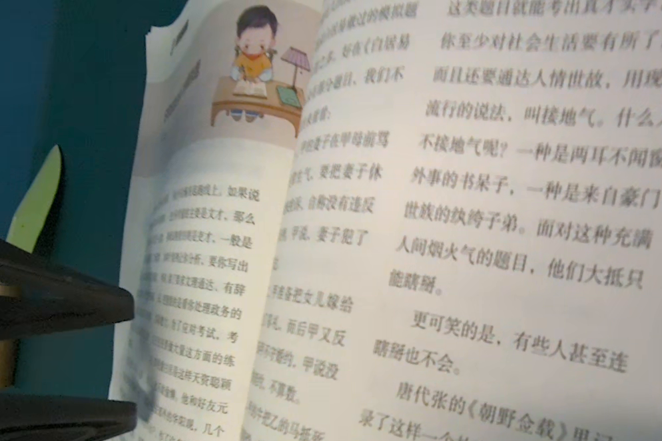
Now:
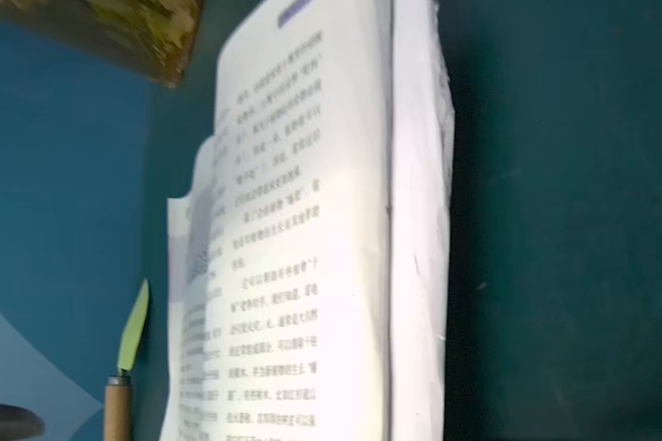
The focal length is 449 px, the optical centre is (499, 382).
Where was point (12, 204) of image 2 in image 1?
out of view
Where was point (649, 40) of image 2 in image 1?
out of view
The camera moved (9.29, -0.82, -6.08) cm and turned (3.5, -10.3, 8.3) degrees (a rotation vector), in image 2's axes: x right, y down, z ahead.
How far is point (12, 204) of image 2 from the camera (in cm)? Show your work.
Match in image 1: out of view, so can't triangulate
Depth ≈ 49.6 cm
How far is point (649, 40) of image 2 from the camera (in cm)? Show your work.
Match in image 1: out of view, so can't triangulate
Depth ≈ 11.9 cm
